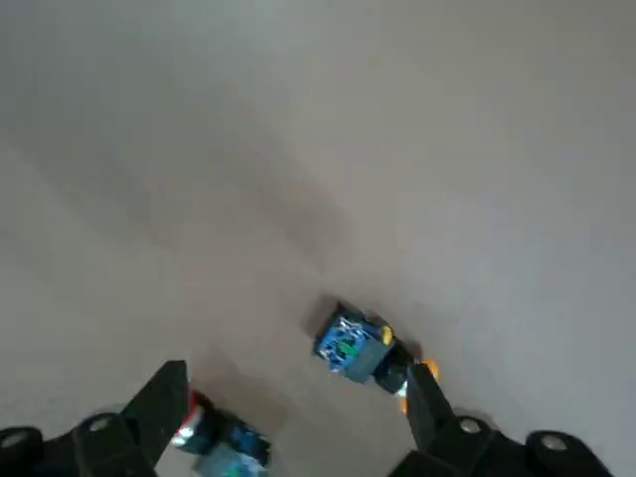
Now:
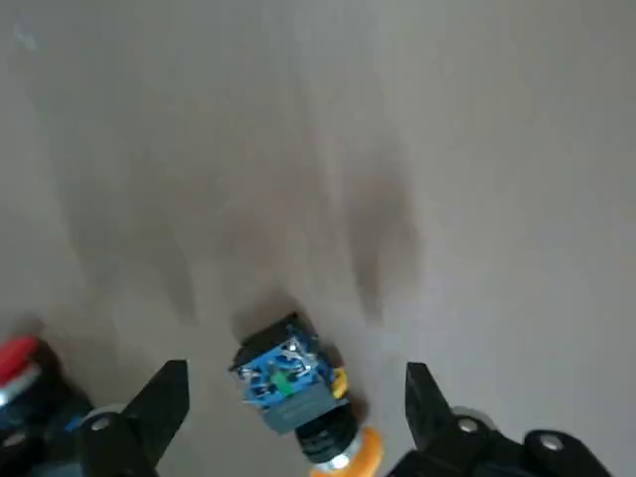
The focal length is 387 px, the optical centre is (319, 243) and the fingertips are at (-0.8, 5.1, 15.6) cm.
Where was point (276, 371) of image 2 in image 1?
[340, 343]
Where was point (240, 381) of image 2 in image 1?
[322, 359]
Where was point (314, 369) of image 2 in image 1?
[362, 331]
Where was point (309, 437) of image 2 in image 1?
[381, 378]
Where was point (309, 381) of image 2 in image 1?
[364, 340]
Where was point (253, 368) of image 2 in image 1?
[325, 347]
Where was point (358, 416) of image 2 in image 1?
[414, 354]
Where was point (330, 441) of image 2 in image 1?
[396, 375]
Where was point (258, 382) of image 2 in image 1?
[333, 355]
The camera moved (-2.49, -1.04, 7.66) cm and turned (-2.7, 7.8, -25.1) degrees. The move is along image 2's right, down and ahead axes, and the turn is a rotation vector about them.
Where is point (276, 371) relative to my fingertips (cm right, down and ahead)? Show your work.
In image 1: (340, 343)
Lens distortion: small
Corrected for the turn = (340, 343) rotated by (2.7, -7.8, 25.1) degrees = (248, 313)
Shift in y = 313 − 371 = -58 px
Pixels from centre = 313 − 243 = 70 px
Depth = (focal length × move down − pixels from centre × move ahead) / shift = (387 × (-1.04) − 70 × 7.66) / (-58) = (-402.48 − 536.2) / (-58) = -938.68 / (-58) = 16.2 cm
Right of the camera = (x − centre x) × depth / focal length = (276 − 319) × 16.2 / 387 = -1.8 cm
Down from the camera = (y − centre y) × depth / focal length = (371 − 243) × 16.2 / 387 = 5.4 cm
Offset = (right, down, depth) − fingertips = (-1.8, 5.4, 16.2) − (-0.8, 5.1, 15.6) = (-1.0, 0.3, 0.6) cm
Between the fingers? maybe
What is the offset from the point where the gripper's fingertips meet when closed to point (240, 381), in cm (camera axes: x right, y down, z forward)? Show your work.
In image 1: (322, 359)
Lens distortion: small
Corrected for the turn = (322, 359) rotated by (2.7, -7.8, 25.1) degrees = (225, 321)
Shift in y = 321 − 381 = -60 px
Pixels from centre = 321 − 243 = 78 px
Depth = (focal length × move down − pixels from centre × move ahead) / shift = (387 × (-1.04) − 78 × 7.66) / (-60) = (-402.48 − 597.48) / (-60) = -999.96 / (-60) = 16.7 cm
Right of the camera = (x − centre x) × depth / focal length = (240 − 319) × 16.7 / 387 = -3.4 cm
Down from the camera = (y − centre y) × depth / focal length = (381 − 243) × 16.7 / 387 = 6.0 cm
Offset = (right, down, depth) − fingertips = (-3.4, 6.0, 16.7) − (-0.8, 5.1, 15.6) = (-2.6, 0.9, 1.1) cm
Between the fingers? maybe
